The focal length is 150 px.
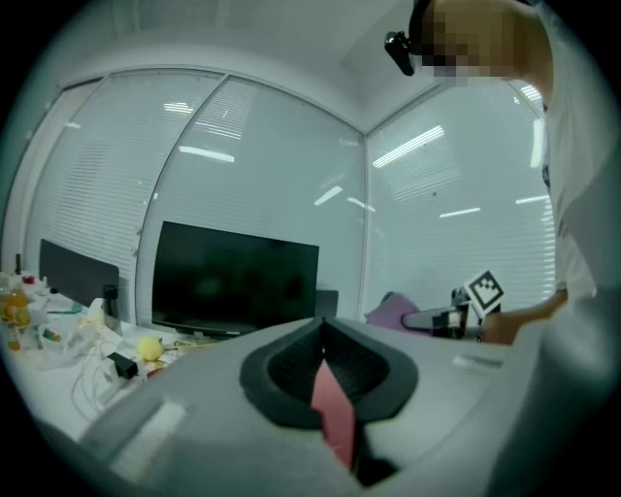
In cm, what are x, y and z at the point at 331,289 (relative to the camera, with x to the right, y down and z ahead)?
(9.2, 26.9, 90.0)

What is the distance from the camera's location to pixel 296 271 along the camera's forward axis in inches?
23.48

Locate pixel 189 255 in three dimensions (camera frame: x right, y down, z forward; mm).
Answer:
(-451, 31, 425)

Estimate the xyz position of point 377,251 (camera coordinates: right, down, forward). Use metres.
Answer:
(0.421, 0.033, 0.966)

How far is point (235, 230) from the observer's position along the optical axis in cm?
65.6

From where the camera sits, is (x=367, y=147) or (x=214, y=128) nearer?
(x=214, y=128)

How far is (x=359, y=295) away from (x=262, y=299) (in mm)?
720

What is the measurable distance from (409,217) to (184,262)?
3.676 feet

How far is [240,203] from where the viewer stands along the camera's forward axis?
0.67 m

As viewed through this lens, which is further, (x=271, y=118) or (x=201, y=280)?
(x=271, y=118)

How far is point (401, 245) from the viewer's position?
2.704ft

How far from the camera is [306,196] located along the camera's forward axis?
854 millimetres

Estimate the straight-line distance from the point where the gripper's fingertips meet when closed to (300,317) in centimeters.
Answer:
53.6

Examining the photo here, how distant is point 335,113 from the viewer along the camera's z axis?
3.407ft

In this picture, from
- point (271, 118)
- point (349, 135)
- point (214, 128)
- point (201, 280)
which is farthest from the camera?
point (349, 135)

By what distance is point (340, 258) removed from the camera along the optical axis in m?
0.94

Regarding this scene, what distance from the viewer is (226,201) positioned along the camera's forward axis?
2.098 feet

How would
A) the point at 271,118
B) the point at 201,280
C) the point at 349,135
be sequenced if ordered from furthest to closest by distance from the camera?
the point at 349,135, the point at 271,118, the point at 201,280

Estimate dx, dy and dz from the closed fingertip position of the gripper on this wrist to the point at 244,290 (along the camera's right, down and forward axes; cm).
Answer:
(-27.7, 10.8, 38.9)

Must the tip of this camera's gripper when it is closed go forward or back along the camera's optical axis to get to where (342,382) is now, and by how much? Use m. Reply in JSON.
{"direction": "back", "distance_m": 0.032}

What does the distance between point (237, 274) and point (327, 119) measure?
1.34 metres

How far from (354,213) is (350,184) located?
0.725 feet

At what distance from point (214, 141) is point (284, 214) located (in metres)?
0.58

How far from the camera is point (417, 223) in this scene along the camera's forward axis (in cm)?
74.5

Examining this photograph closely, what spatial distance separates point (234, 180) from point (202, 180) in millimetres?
163

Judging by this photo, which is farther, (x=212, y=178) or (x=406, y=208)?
(x=406, y=208)

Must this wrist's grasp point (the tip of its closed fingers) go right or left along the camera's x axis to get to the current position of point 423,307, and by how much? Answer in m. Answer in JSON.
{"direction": "right", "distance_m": 0.554}
